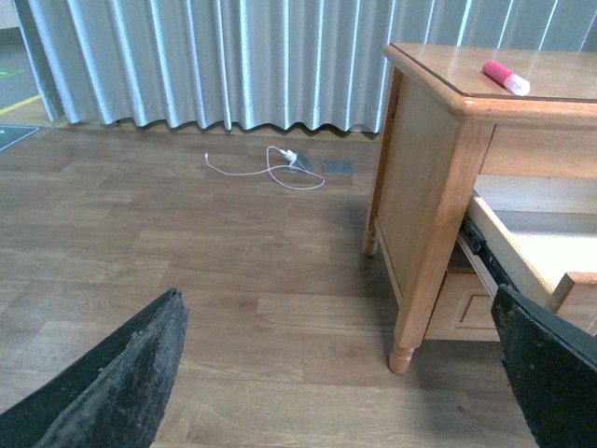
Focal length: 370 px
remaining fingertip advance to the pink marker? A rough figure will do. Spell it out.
Thirty-four centimetres.
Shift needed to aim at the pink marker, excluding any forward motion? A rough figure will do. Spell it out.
Right: twenty-two centimetres / up: zero centimetres.
